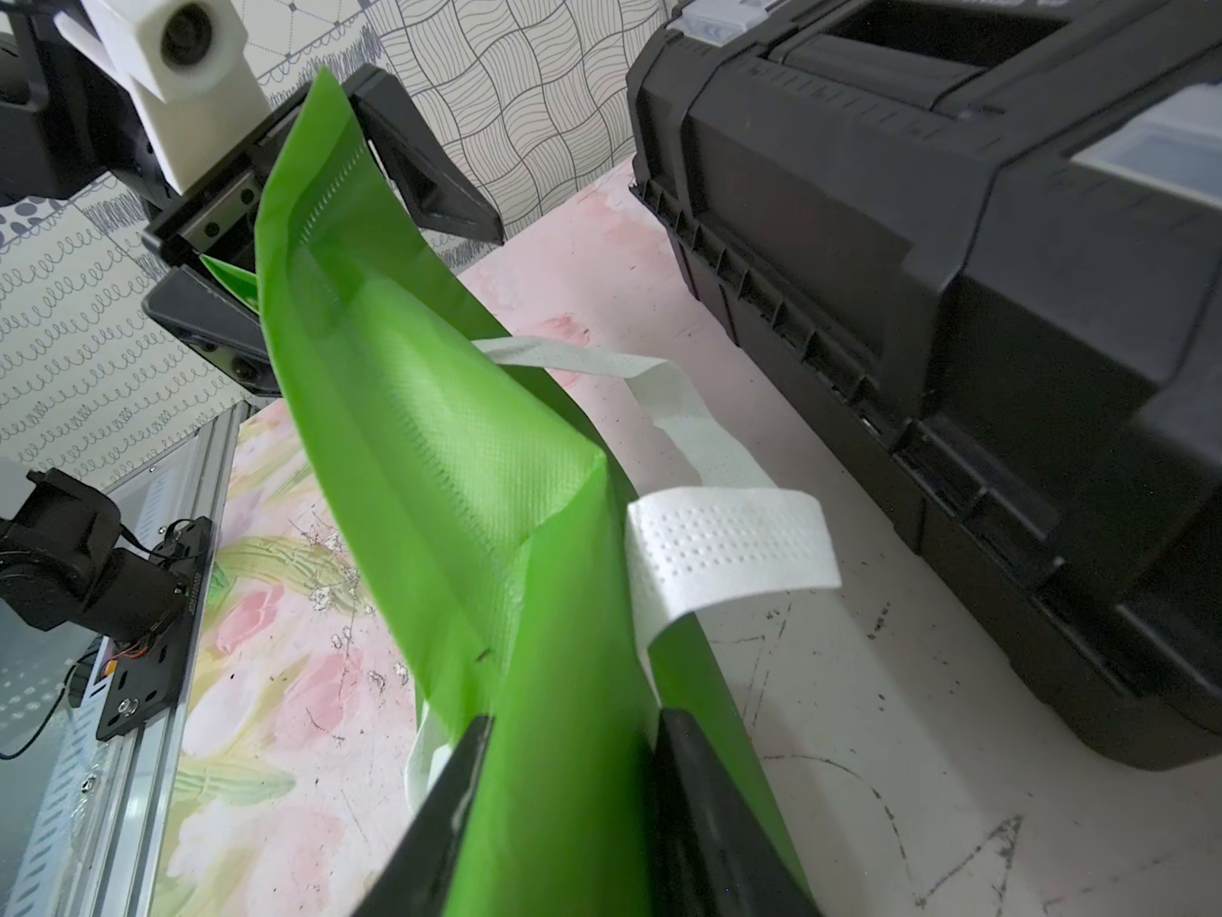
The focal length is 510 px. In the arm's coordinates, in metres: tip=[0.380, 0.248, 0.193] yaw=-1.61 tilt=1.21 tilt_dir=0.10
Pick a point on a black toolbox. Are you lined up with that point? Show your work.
Black toolbox: at (1033, 332)
Where the gripper would land if lowered vertically: (719, 854)
Error right in the picture ~ 0.116 m
Error up in the picture ~ 0.082 m
Picture right, in the arm's axes = (cos(yaw), sin(yaw)) = (cos(-1.61), sin(-1.61)) = (-0.039, -0.999)
Picture up, in the arm's axes = (-sin(yaw), cos(yaw)) = (0.999, -0.039)
Move = error right * picture right + error up * picture up = 0.116 * (-0.039, -0.999) + 0.082 * (0.999, -0.039) = (0.077, -0.119) m
Target = tip + move = (0.380, 0.248) + (0.077, -0.119) = (0.457, 0.129) m
Length of the move = sqrt(0.077**2 + (-0.119)**2) = 0.142 m
Lined up (within 0.02 m)? 0.142 >= 0.02, so no
